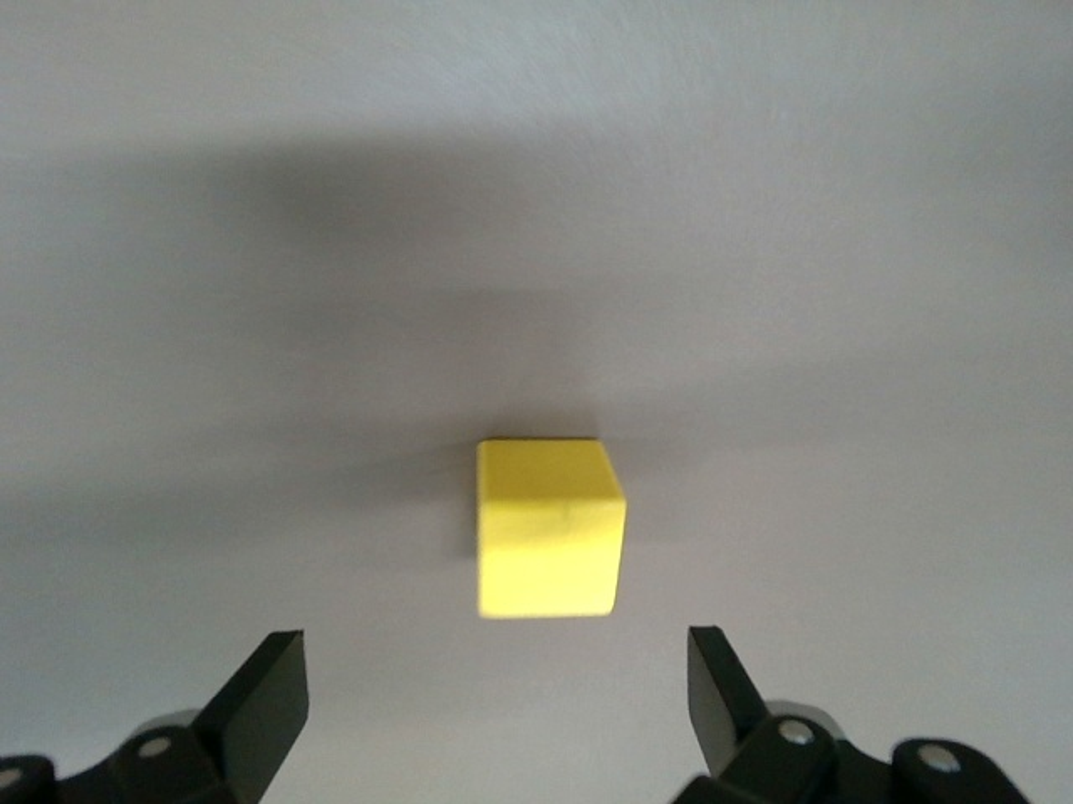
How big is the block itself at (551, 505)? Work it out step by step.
True span: about 6.6 cm
Edge pixels: (551, 439), (551, 617)
Span in pixels = 617 - 439 = 178 px
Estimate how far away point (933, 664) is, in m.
0.327
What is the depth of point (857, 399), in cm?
26.1
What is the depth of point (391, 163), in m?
0.210
